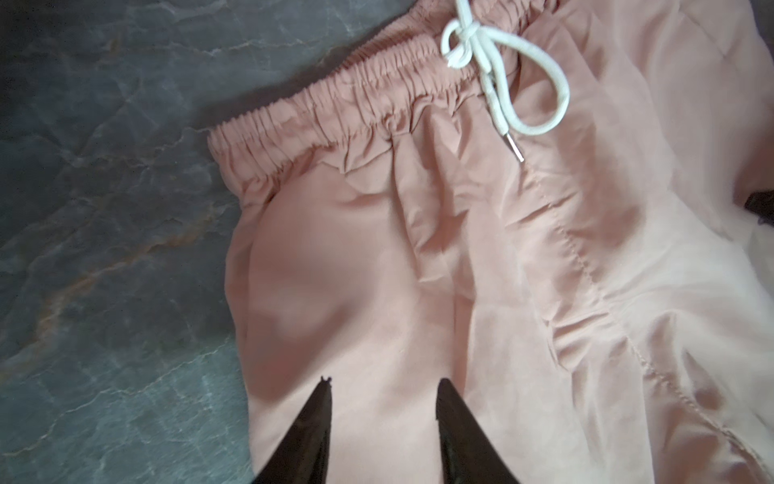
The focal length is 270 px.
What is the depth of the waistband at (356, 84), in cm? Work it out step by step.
Real size ≈ 12.3 cm
Edges: (215, 157), (438, 43)
Size in the image = √((438 - 215)² + (157 - 43)²) = 250 px
Distance from the camera = focal length · real size / size in the image = 270 · 12.3 / 250 = 13.3 cm
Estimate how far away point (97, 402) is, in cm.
12.1
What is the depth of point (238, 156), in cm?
12.6
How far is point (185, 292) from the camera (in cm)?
13.2
